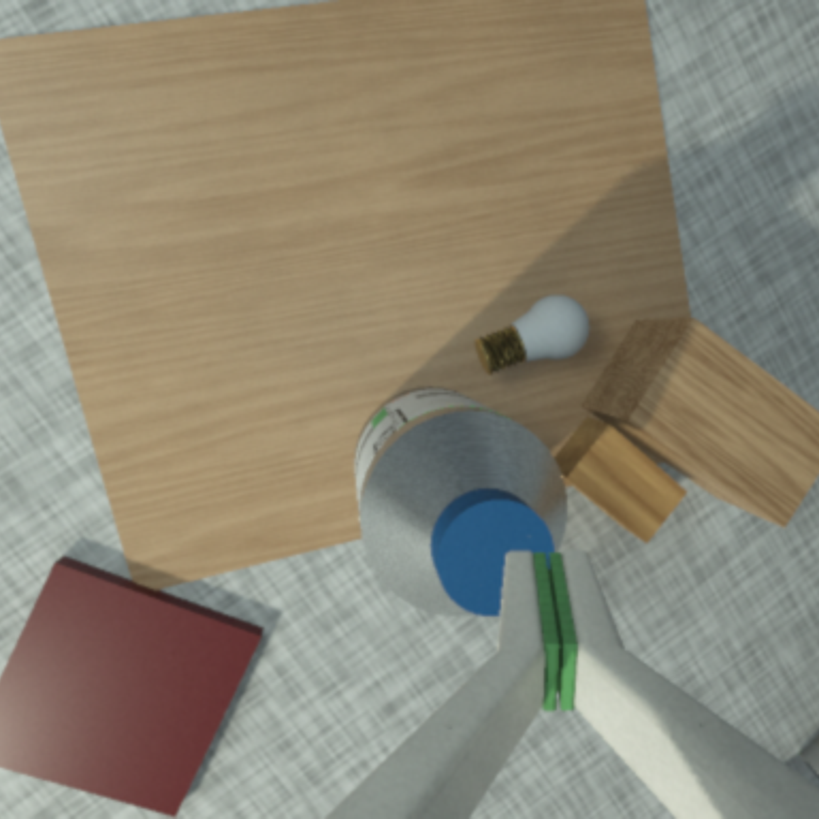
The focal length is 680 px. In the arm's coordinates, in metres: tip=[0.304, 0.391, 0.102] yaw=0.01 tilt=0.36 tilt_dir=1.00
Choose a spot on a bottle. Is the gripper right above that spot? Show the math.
Bottle: pixel (453, 500)
Going straight down, the gripper lands at: (464, 480)
Gap right in the picture: about -0.004 m
Gap up in the picture: about -0.004 m
Picture right, in the arm's axes = (cos(yaw), sin(yaw)) = (cos(0.01), sin(0.01)) = (1.000, 0.010)
Picture up, in the arm's axes = (-sin(yaw), cos(yaw)) = (-0.010, 1.000)
Move = gap right * picture right + gap up * picture up = -0.004 * (1.000, 0.010) + (-0.004) * (-0.010, 1.000) = (-0.004, -0.004) m
New position = tip + move = (0.304, 0.391) + (-0.004, -0.004) = (0.300, 0.387) m
Distance to move = sqrt((-0.004)^2 + (-0.004)^2) = 0.006 m
Lined up (within 0.02 m)? 0.006 < 0.02, so yes
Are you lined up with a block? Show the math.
Block: pixel (619, 478)
Going straight down, the gripper lands at: (464, 480)
Gap right in the picture: about 0.082 m
Gap up in the picture: about -0.022 m
Picture right, in the arm's axes = (cos(yaw), sin(yaw)) = (cos(0.01), sin(0.01)) = (1.000, 0.010)
Picture up, in the arm's axes = (-sin(yaw), cos(yaw)) = (-0.010, 1.000)
Move = gap right * picture right + gap up * picture up = 0.082 * (1.000, 0.010) + (-0.022) * (-0.010, 1.000) = (0.082, -0.021) m
New position = tip + move = (0.304, 0.391) + (0.082, -0.021) = (0.386, 0.370) m
Distance to move = sqrt(0.082^2 + (-0.021)^2) = 0.085 m
Lined up (within 0.02 m)? 0.085 >= 0.02, so no
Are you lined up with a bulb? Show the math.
Bulb: pixel (536, 335)
Going straight down, the gripper lands at: (464, 480)
Gap right in the picture: about 0.046 m
Gap up in the picture: about 0.039 m
Picture right, in the arm's axes = (cos(yaw), sin(yaw)) = (cos(0.01), sin(0.01)) = (1.000, 0.010)
Picture up, in the arm's axes = (-sin(yaw), cos(yaw)) = (-0.010, 1.000)
Move = gap right * picture right + gap up * picture up = 0.046 * (1.000, 0.010) + 0.039 * (-0.010, 1.000) = (0.046, 0.039) m
New position = tip + move = (0.304, 0.391) + (0.046, 0.039) = (0.350, 0.430) m
Distance to move = sqrt(0.046^2 + 0.039^2) = 0.060 m
Lined up (within 0.02 m)? 0.060 >= 0.02, so no
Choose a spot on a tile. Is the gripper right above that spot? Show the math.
Tile: pixel (114, 687)
Going straight down, the gripper lands at: (464, 480)
Gap right in the picture: about -0.126 m
Gap up in the picture: about -0.102 m
Picture right, in the arm's axes = (cos(yaw), sin(yaw)) = (cos(0.01), sin(0.01)) = (1.000, 0.010)
Picture up, in the arm's axes = (-sin(yaw), cos(yaw)) = (-0.010, 1.000)
Move = gap right * picture right + gap up * picture up = -0.126 * (1.000, 0.010) + (-0.102) * (-0.010, 1.000) = (-0.125, -0.103) m
New position = tip + move = (0.304, 0.391) + (-0.125, -0.103) = (0.179, 0.288) m
Distance to move = sqrt((-0.125)^2 + (-0.103)^2) = 0.162 m
Lined up (within 0.02 m)? 0.162 >= 0.02, so no
